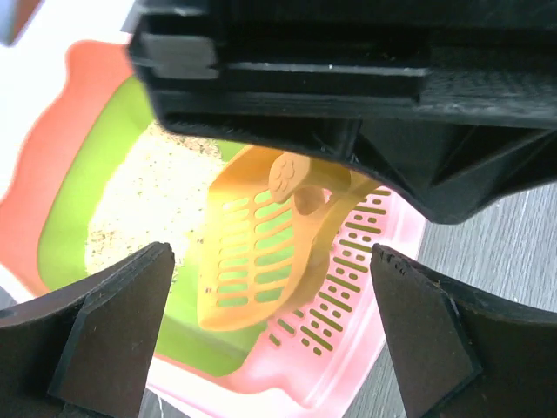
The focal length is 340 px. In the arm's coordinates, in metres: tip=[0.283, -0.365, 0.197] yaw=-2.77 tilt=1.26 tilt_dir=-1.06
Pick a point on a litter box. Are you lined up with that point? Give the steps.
Litter box: pixel (300, 365)
Going straight down, the gripper lands at: (322, 281)
Gap right in the image ~ -0.016 m
Gap up in the image ~ -0.052 m
Image right, in the arm's axes = (cos(yaw), sin(yaw)) = (cos(-2.77), sin(-2.77)) = (-0.932, -0.363)
Image up, in the arm's axes = (-sin(yaw), cos(yaw)) = (0.363, -0.932)
Move = gap right * image right + gap up * image up = -0.016 * (-0.932, -0.363) + (-0.052) * (0.363, -0.932) = (-0.004, 0.054) m
New position = tip + move = (0.283, -0.365) + (-0.004, 0.054) = (0.279, -0.311) m
Length of the move = sqrt((-0.004)**2 + 0.054**2) = 0.054 m
Lined up (within 0.02 m)? 0.054 >= 0.02, so no
